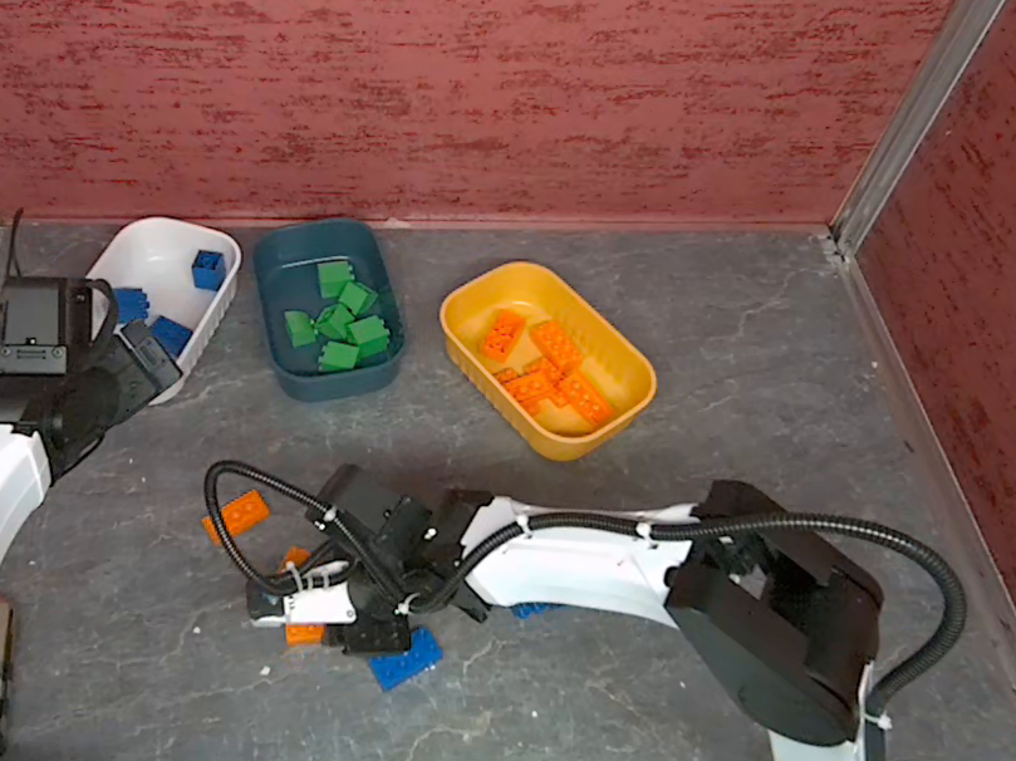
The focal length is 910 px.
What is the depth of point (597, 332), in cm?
106.1
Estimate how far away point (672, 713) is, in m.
0.846
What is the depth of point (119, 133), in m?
1.157
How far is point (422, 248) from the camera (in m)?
1.219
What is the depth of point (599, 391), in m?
1.063
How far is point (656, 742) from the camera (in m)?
0.830
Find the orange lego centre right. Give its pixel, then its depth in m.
(536, 396), 1.045 m
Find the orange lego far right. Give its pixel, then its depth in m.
(567, 354), 1.080 m
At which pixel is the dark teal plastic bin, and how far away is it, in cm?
(335, 328), 110.4 cm
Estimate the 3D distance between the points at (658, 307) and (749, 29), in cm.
34.4
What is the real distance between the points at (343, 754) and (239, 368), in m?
0.448
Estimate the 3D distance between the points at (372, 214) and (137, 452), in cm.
46.3
